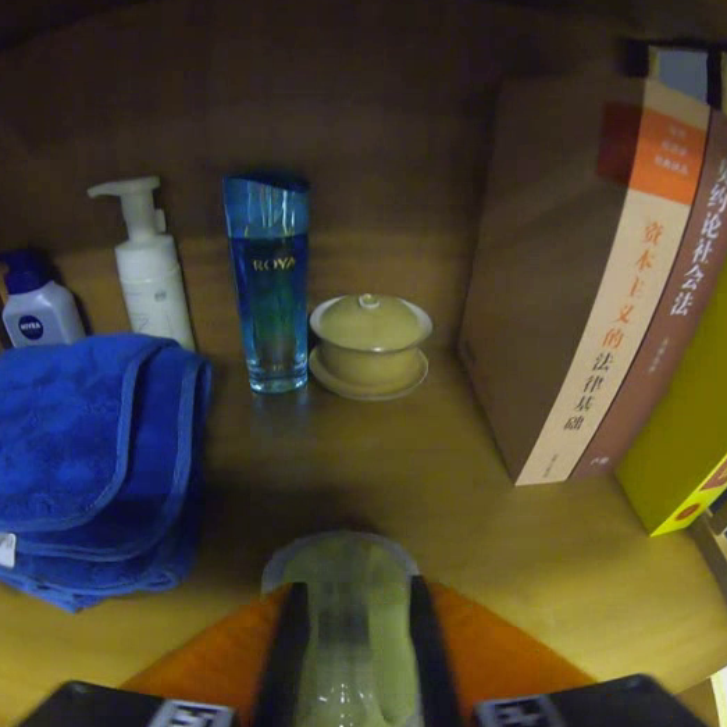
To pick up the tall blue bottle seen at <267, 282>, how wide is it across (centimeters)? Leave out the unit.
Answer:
4.8
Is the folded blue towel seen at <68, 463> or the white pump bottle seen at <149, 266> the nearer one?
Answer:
folded blue towel
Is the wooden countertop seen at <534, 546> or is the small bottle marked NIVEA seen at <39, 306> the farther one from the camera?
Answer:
small bottle marked NIVEA
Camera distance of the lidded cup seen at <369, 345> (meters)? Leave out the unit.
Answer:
0.296
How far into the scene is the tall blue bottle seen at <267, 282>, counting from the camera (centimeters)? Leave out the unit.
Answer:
28.2
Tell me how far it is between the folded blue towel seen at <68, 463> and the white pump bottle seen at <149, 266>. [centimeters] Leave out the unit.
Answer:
17.3
